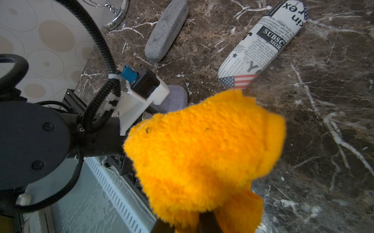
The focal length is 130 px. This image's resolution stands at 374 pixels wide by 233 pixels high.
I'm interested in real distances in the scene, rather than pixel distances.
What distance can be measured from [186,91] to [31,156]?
0.820ft

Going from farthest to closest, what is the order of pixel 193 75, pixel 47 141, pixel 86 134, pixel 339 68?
pixel 193 75, pixel 339 68, pixel 86 134, pixel 47 141

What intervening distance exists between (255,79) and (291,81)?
0.053 meters

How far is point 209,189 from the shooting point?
0.208ft

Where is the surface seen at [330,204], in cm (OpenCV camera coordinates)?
(18.7, 10.8, 16.9)

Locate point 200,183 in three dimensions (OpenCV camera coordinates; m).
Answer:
(0.007, 0.030, 0.063)

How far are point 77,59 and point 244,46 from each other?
70.7 centimetres

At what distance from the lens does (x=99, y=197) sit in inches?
14.40

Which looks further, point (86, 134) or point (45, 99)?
point (45, 99)

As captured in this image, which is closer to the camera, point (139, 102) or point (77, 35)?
point (139, 102)

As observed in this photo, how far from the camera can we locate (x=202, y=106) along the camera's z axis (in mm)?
73

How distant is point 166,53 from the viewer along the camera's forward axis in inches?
14.04

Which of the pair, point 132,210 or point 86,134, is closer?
point 86,134

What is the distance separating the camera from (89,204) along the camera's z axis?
0.381 metres

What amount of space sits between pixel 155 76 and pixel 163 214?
0.145 metres

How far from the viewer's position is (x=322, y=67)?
0.655 ft

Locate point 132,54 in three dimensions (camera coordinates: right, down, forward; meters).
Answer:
(-0.177, -0.187, 0.429)

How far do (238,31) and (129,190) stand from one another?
0.420 metres

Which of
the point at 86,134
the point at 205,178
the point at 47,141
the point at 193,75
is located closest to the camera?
the point at 205,178

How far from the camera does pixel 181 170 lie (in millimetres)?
64

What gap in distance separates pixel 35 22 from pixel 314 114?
0.843 m

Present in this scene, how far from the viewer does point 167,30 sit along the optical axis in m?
0.324

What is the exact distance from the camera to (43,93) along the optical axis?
555mm
